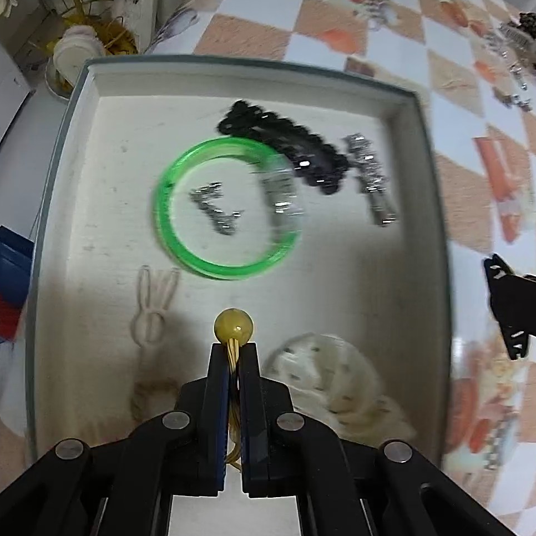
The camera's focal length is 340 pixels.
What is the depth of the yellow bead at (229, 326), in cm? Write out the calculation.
Real span ≈ 1.4 cm
Opposite edges: (214, 326), (253, 326)
Span in the image = 253 − 214 = 39 px
Depth = focal length × real span / span in the image = 340 × 1.4 / 39 = 12.2 cm
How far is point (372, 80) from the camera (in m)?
0.178
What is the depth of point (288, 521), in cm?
15.5
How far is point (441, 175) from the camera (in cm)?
20.8
